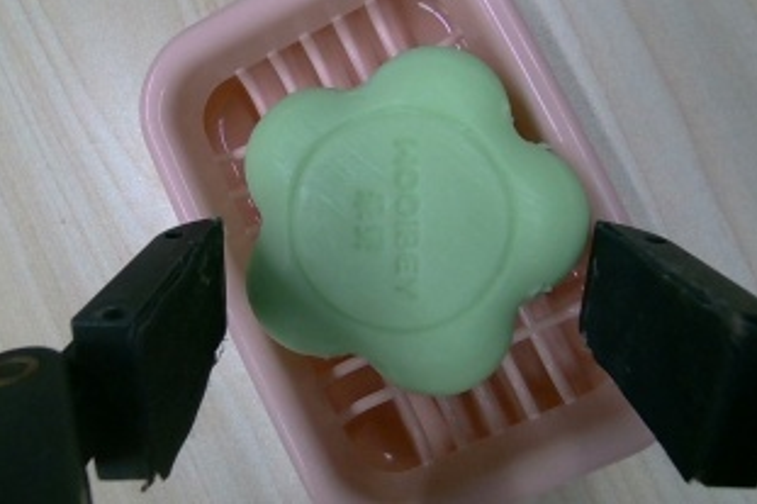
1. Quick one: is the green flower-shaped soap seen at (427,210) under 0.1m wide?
yes
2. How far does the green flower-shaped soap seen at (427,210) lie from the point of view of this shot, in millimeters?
90mm
